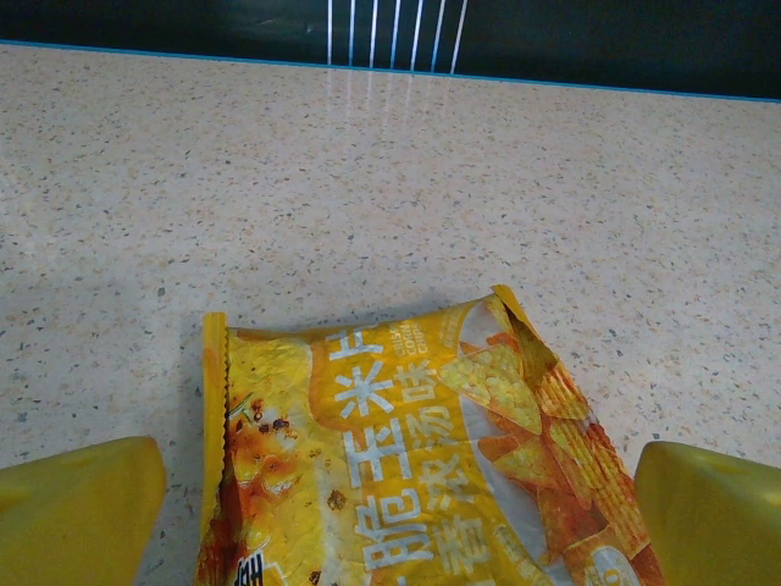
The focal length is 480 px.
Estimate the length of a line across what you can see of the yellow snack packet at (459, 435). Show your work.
Real size ~ 12.5 cm
Opposite edges: (204, 435), (598, 435)
Size in pixels = 598 - 204 = 394 px
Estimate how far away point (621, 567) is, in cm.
12.4
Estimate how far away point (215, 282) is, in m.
0.22
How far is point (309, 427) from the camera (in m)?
0.13
